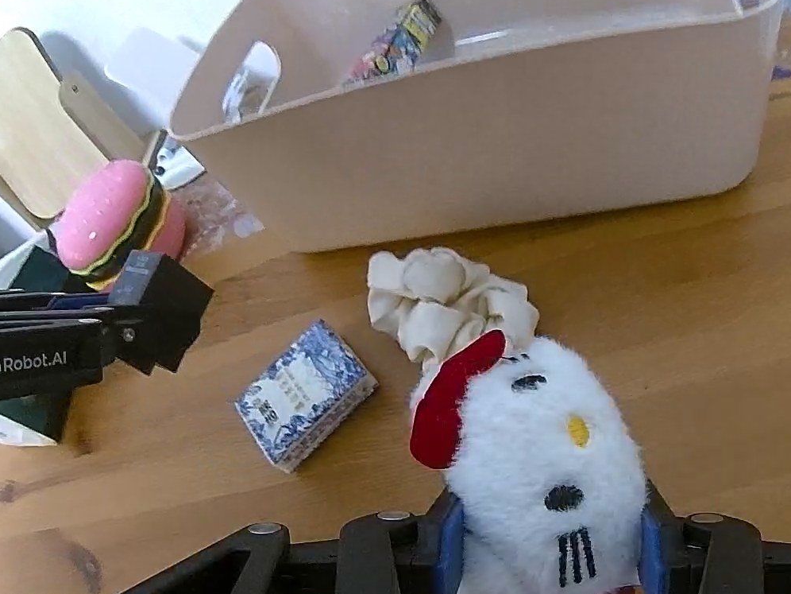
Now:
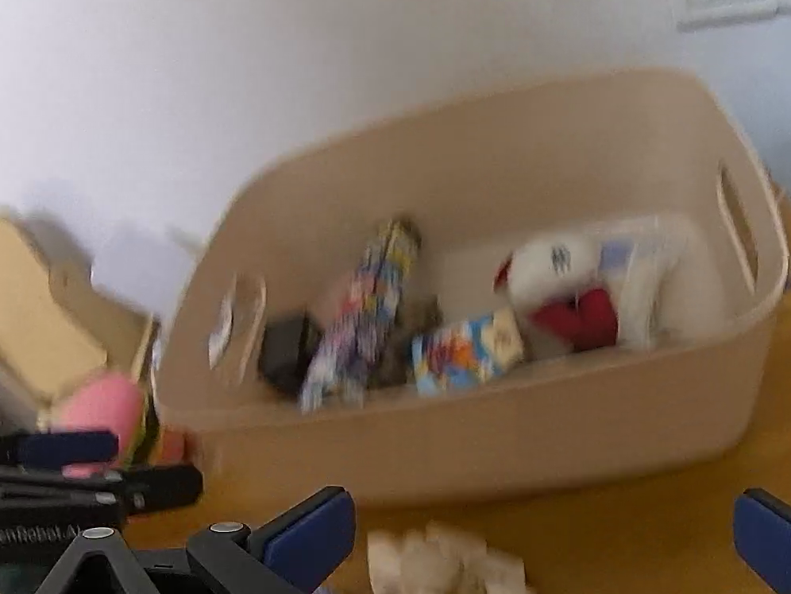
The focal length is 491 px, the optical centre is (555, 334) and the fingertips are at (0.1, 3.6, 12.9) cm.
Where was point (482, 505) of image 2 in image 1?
[484, 234]
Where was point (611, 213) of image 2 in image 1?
[621, 2]
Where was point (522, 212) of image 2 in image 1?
out of view
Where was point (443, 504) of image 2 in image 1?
[445, 234]
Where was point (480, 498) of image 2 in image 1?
[481, 228]
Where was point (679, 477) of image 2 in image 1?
[680, 216]
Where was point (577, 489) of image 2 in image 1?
[576, 221]
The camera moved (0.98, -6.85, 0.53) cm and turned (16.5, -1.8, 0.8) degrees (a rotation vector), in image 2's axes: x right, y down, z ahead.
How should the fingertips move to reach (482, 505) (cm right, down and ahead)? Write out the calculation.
Same point in image 1: (484, 234)
Lens distortion: too large to triangulate
Depth ≈ 25.4 cm
Right of the camera ≈ -4.0 cm
Down from the camera ≈ 9.3 cm
Offset = (right, down, depth) - fingertips = (-4.0, 9.3, 25.4) - (0.1, 3.6, 12.9) = (-4.1, 5.7, 12.5) cm
Is that point where the fingertips would close? no
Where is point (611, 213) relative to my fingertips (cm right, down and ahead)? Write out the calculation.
Same point in image 1: (621, 2)
Lens distortion: too large to triangulate
Depth ≈ 34.0 cm
Right of the camera ≈ 4.0 cm
Down from the camera ≈ -8.6 cm
Offset = (right, down, depth) - fingertips = (4.0, -8.6, 34.0) - (0.1, 3.6, 12.9) = (3.9, -12.2, 21.1) cm
Is that point where the fingertips would close? no
